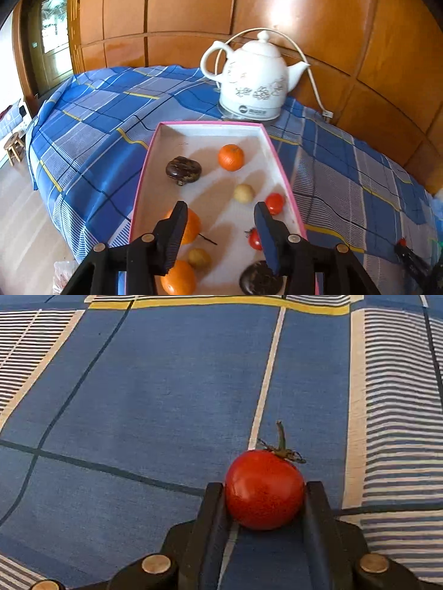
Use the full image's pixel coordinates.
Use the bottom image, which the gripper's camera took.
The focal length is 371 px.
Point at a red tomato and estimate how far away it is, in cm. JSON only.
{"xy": [264, 496], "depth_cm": 10.9}
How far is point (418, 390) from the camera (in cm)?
14.7
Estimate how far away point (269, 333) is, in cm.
18.1
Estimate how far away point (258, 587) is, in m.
0.105
